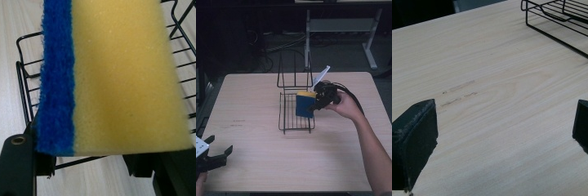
Euclidean the spot at (116,175)–the sponge seen at (117,77) (millimetres) ... 160
Euclidean the spot at (19,161)–the spot at (162,93) (millimetres) ... 58
Euclidean the spot at (32,152)–the spot at (67,135) (millimetres) ... 17
Euclidean the spot at (56,147)–the spot at (94,40) (millimetres) ... 42
the spot at (116,175) range from camera (millimetres) ... 199
depth to the sponge seen at (117,77) (millimetres) ... 68
the spot at (94,40) depth estimate (millimetres) ... 69
